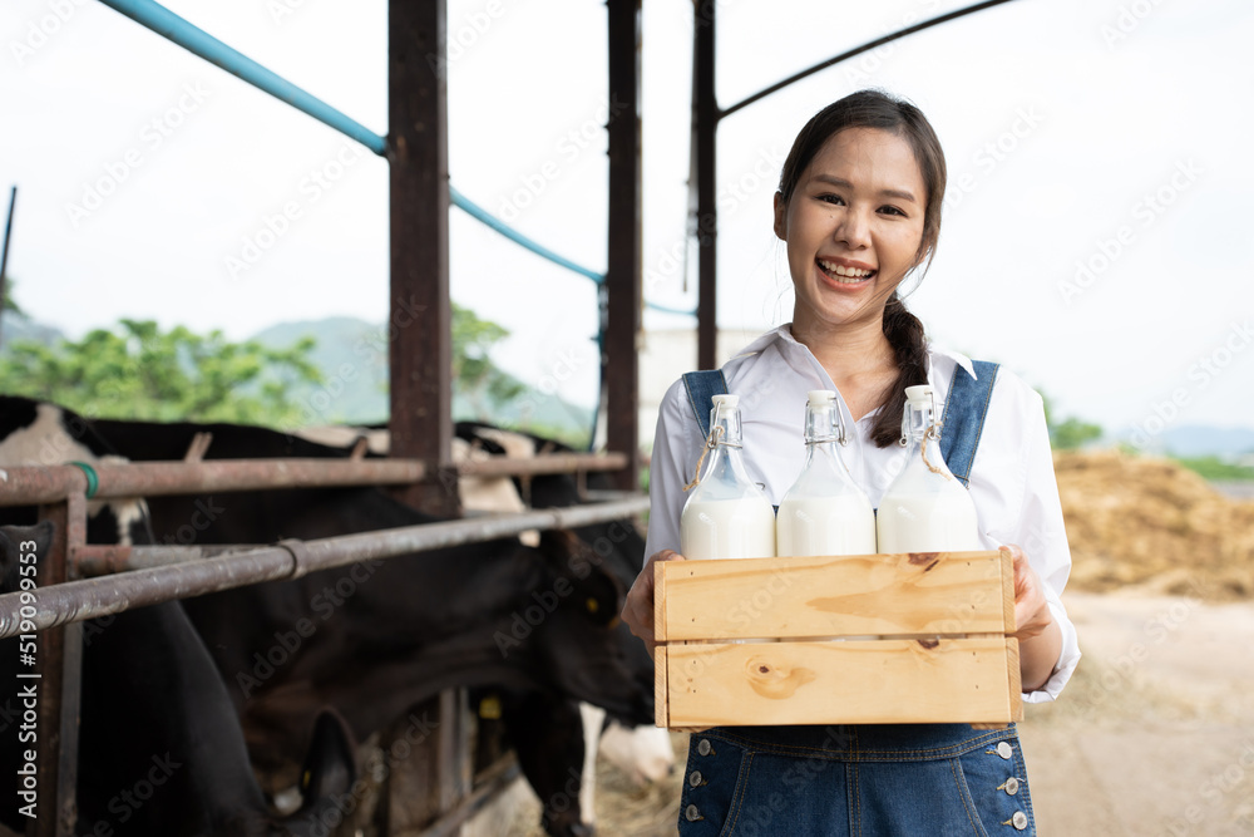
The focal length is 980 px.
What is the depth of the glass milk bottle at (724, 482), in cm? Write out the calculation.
Endpoints: (728, 394), (727, 559)
Real size ≈ 16.8 cm
Size in the image = √((728 - 727)² + (559 - 394)²) = 165 px
Distance from the camera = focal length × real size / size in the image = 980 × 16.8 / 165 = 99.8 cm
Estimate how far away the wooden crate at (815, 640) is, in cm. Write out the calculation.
Endpoints: (656, 642), (1016, 640)
Real size ≈ 33.7 cm
Size in the image = √((1016 - 656)² + (642 - 640)²) = 360 px
Distance from the camera = focal length × real size / size in the image = 980 × 33.7 / 360 = 91.7 cm
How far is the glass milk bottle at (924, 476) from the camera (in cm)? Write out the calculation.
Endpoints: (920, 386), (929, 552)
Real size ≈ 16.2 cm
Size in the image = √((929 - 920)² + (552 - 386)²) = 166 px
Distance from the camera = focal length × real size / size in the image = 980 × 16.2 / 166 = 95.6 cm
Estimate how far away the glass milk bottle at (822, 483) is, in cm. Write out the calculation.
Endpoints: (826, 389), (826, 555)
Real size ≈ 16.6 cm
Size in the image = 555 - 389 = 166 px
Distance from the camera = focal length × real size / size in the image = 980 × 16.6 / 166 = 98.0 cm
